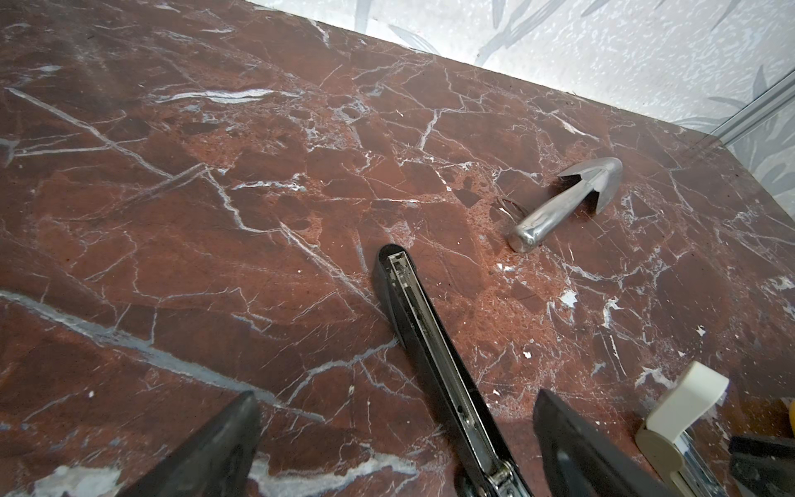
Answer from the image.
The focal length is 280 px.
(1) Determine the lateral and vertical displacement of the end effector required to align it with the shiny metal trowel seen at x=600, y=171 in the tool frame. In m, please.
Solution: Go 0.249 meters to the right and 0.014 meters up.
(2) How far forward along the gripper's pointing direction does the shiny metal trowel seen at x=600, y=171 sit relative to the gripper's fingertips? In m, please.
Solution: The shiny metal trowel seen at x=600, y=171 is 0.272 meters ahead.
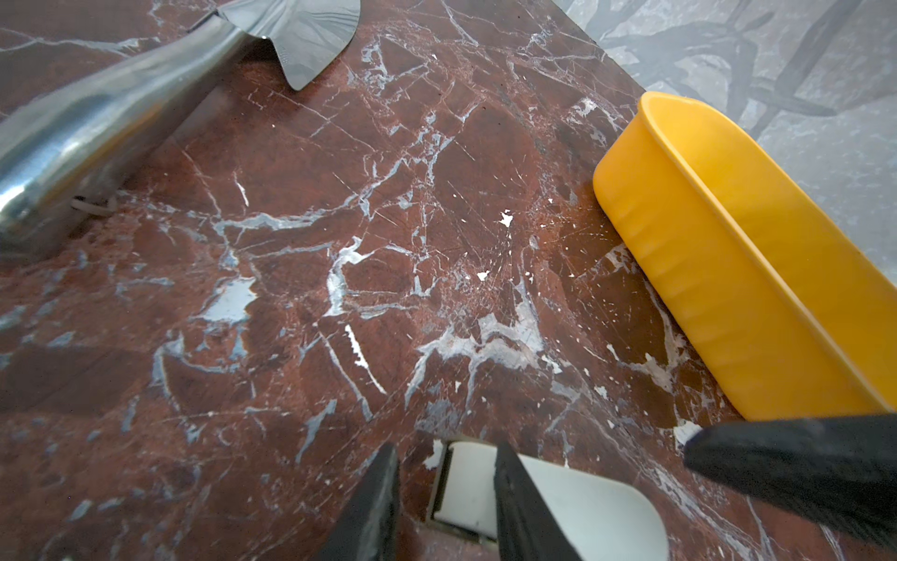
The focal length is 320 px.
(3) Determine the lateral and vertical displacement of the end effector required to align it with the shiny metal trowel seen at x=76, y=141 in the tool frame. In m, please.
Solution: Go 0.124 meters to the left and 0.079 meters up.
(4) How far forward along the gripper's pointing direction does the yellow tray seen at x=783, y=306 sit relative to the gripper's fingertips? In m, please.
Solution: The yellow tray seen at x=783, y=306 is 0.077 meters ahead.
